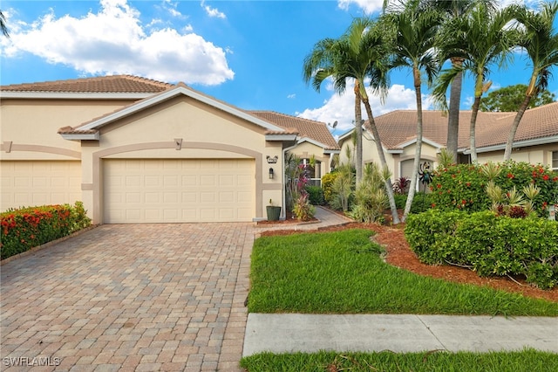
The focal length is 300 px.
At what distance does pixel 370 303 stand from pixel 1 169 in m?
14.7

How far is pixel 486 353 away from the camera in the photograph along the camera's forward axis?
308 centimetres

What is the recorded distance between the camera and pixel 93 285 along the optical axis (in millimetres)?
5066

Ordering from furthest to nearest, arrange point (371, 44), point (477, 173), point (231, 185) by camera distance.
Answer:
point (231, 185)
point (371, 44)
point (477, 173)

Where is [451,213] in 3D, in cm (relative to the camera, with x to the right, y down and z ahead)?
(324, 52, 564)

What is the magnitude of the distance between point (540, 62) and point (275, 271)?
10197 mm

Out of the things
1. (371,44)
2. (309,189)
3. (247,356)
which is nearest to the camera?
(247,356)

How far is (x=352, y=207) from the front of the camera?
38.6ft

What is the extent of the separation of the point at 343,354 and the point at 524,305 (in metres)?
2.88

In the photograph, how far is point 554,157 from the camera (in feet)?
40.1

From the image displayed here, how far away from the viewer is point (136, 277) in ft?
17.8

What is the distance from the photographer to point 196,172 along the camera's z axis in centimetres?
1128

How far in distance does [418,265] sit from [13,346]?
599 cm

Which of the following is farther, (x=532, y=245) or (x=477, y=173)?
(x=477, y=173)

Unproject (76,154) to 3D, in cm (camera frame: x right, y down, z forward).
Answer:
(-811, -127, 1198)

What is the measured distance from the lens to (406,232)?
5.91m

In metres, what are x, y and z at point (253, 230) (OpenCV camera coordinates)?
(-0.83, 1.45, 9.70)

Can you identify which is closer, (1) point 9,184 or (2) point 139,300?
(2) point 139,300

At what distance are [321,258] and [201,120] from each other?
7.38m

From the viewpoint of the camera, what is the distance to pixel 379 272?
5.19 metres

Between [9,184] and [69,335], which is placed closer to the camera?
[69,335]

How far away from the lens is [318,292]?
438cm

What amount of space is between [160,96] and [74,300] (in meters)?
7.95
